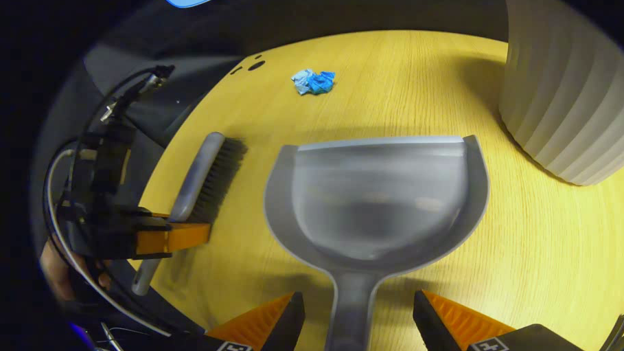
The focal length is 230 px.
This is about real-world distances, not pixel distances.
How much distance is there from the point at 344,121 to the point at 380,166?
9.9 centimetres

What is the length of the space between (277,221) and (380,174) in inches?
4.19

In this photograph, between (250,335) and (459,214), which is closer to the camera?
(250,335)

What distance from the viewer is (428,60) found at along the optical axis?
0.294 meters

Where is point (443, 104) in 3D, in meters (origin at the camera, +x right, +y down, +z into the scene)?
(0.159, -0.110, 0.229)

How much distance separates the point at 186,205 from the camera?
0.236m

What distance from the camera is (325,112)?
296 millimetres

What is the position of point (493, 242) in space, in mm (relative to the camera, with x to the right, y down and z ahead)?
(146, 58, 125)

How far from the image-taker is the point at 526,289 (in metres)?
0.087

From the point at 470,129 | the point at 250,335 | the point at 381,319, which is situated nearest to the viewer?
the point at 250,335

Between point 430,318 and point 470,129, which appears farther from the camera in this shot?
point 470,129

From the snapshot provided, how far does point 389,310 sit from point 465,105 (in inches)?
10.84

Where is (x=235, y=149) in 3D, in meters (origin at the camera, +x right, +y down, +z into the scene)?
(-0.122, -0.049, 0.334)

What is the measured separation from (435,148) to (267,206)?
167mm

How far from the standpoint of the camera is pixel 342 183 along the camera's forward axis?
21.2cm

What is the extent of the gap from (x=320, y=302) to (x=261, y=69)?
0.564m

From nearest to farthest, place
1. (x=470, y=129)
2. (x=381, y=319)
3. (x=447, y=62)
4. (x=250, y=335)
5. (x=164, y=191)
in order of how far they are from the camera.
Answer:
(x=250, y=335) < (x=381, y=319) < (x=470, y=129) < (x=447, y=62) < (x=164, y=191)

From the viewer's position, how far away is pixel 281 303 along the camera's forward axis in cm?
11.8

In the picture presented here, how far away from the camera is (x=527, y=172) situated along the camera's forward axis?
13.9 cm

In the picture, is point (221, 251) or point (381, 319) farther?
point (221, 251)

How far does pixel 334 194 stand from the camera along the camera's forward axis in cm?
20.9

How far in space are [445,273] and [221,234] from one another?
0.828ft

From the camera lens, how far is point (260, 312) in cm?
10.5
